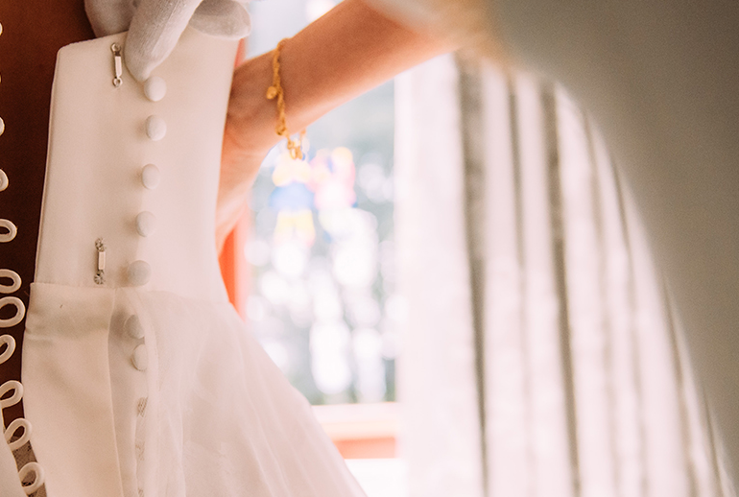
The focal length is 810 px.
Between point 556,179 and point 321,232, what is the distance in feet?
1.97

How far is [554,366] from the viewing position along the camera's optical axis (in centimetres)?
180

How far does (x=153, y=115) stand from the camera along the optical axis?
1.79ft

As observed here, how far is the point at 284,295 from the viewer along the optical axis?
6.87 ft

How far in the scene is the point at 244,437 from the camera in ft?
1.67

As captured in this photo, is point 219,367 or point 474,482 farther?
point 474,482

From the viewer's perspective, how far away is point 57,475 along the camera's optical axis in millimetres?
440

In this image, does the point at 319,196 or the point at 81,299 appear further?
the point at 319,196

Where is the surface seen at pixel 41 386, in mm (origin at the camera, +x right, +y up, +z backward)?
(-198, -83, -465)

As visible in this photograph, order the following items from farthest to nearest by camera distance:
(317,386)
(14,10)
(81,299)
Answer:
(317,386)
(14,10)
(81,299)

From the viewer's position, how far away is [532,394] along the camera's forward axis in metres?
1.80

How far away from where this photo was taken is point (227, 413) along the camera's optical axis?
0.52 meters

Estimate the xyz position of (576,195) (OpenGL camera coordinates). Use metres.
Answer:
(0.45, 0.12, -1.85)

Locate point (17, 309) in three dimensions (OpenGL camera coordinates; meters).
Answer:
(-0.22, -0.04, -0.49)

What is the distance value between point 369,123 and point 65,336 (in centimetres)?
177

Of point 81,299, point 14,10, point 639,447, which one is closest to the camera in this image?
point 81,299

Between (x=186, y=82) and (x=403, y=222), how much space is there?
138 cm

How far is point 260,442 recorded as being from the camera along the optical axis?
0.52m

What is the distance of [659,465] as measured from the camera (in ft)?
5.64

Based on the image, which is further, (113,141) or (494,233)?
(494,233)

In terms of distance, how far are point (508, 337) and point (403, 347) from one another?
0.23 metres

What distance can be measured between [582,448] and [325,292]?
73 centimetres

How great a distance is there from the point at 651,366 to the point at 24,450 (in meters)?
1.51
